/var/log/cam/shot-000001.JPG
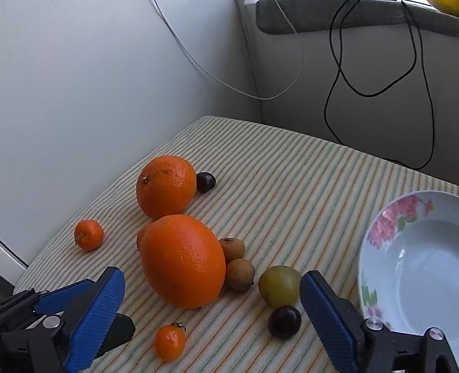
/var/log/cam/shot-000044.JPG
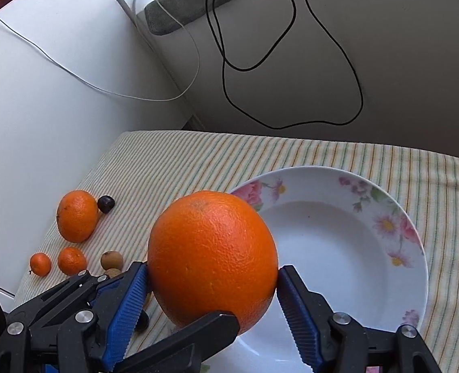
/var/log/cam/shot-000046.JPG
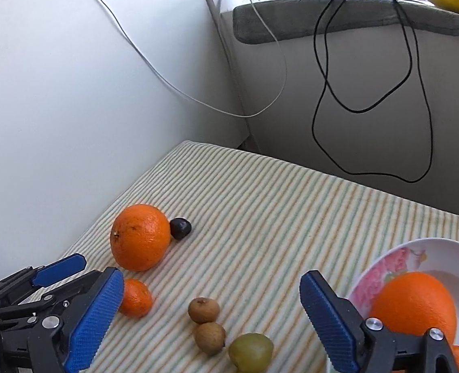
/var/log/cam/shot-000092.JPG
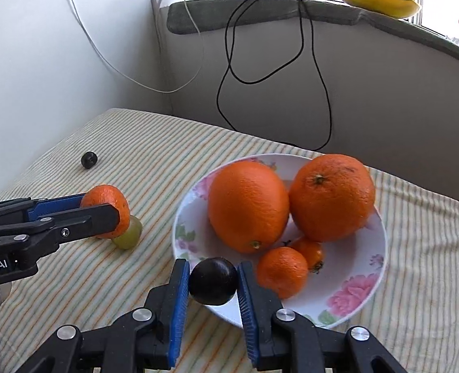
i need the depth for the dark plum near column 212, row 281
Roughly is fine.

10 centimeters

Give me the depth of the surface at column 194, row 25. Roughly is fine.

46 centimeters

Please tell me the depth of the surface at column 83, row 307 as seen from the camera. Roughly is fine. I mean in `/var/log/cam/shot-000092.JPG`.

17 centimeters

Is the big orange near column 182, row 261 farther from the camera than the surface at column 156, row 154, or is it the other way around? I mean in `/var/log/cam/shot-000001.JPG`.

the surface at column 156, row 154

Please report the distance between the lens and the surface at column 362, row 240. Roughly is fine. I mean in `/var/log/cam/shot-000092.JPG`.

18 centimeters

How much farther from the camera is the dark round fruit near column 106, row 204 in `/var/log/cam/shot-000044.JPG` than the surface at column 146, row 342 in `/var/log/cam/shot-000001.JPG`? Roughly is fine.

15 centimeters

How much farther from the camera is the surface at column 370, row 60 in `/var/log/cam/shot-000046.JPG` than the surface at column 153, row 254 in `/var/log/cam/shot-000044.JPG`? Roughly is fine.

21 centimeters

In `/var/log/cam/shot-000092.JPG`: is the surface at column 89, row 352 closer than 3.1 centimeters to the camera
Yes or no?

no

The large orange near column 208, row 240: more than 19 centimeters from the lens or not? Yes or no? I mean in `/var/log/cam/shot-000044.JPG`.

no

